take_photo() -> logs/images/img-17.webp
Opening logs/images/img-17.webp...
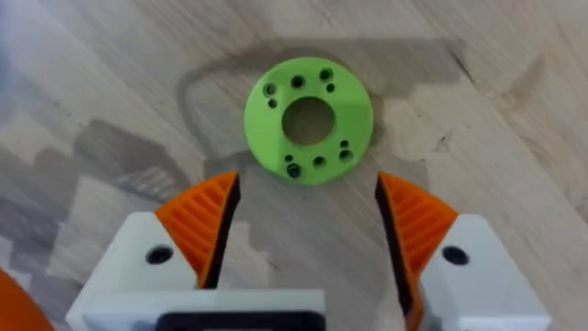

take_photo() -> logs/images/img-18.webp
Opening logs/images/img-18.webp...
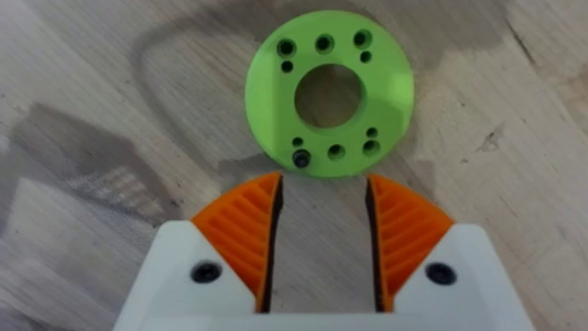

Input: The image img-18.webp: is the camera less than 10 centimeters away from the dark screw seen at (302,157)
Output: no
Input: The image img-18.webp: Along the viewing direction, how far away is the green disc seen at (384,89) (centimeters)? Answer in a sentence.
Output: The green disc seen at (384,89) has a depth from the camera of 21 centimeters.
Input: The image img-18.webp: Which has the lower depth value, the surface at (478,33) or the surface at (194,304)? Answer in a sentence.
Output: For the surface at (478,33) versus the surface at (194,304), closer to the camera is the surface at (194,304).
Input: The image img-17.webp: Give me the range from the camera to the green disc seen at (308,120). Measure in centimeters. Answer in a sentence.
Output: The estimated depth of the green disc seen at (308,120) from the camera is 25 centimeters.
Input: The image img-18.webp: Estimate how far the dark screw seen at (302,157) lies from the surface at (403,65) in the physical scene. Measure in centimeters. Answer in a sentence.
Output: As the crow flies, the surface at (403,65) to the dark screw seen at (302,157) is 7 centimeters.
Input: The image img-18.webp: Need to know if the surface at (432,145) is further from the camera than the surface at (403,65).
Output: yes
